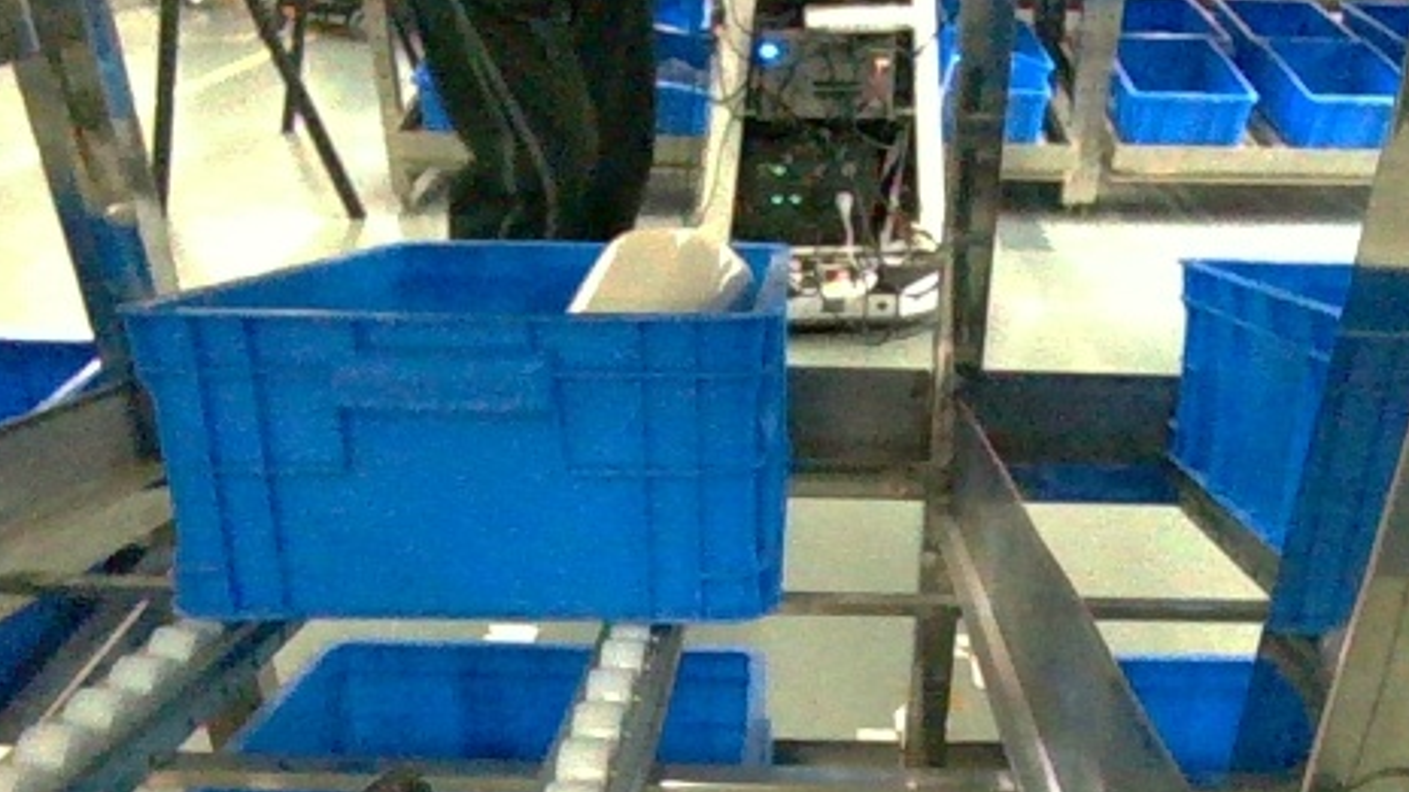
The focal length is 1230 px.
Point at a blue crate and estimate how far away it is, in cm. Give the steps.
Location: (402, 438)
Opposite edges: (162, 432), (784, 432)
Apparent size = 784 - 162 = 622 px
Physical size ≈ 30.6 cm
Distance from the camera = focal length · physical size / apparent size = 1230 · 30.6 / 622 = 60.5 cm
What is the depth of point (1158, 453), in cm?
102.6
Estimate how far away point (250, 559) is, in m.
0.621
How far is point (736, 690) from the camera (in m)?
1.117
